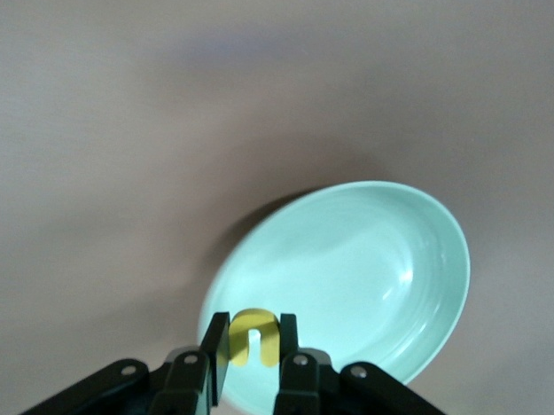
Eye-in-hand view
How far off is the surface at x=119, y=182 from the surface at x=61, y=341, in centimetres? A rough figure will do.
11 cm
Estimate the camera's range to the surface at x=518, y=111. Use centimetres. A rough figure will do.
24 cm
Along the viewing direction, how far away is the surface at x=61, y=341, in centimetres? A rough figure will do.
22 cm
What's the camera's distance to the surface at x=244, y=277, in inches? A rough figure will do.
9 in
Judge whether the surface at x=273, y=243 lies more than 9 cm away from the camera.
yes
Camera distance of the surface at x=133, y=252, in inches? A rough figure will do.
8 in
